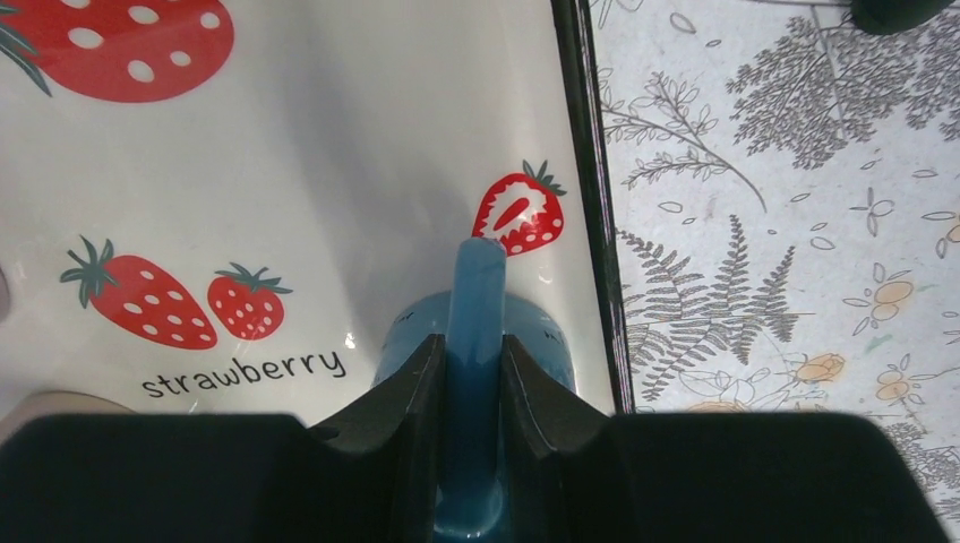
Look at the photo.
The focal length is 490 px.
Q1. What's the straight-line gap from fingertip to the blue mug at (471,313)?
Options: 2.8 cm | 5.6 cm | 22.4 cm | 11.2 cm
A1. 2.8 cm

